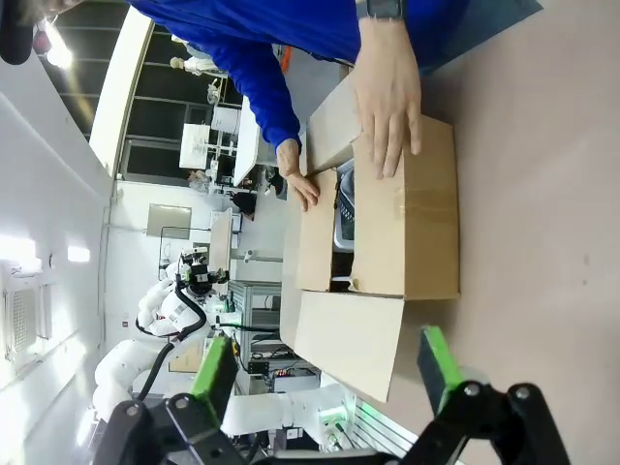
Please tell me the depth of the spot at column 517, row 232 as seen from the camera. -> 364 mm
What is the depth value of the box at column 407, row 233? -> 413 mm
what depth is the spot at column 123, row 41 at -> 4817 mm
Who's closer to the camera, the spot at column 529, row 18 or the spot at column 59, row 361? -> the spot at column 529, row 18
How much distance separates the camera from the spot at column 356, row 348? -> 490 mm
What's the distance from my viewpoint to the spot at column 496, row 366? -> 372 mm
How much distance separates the camera from the spot at column 65, row 117? -> 2849 mm
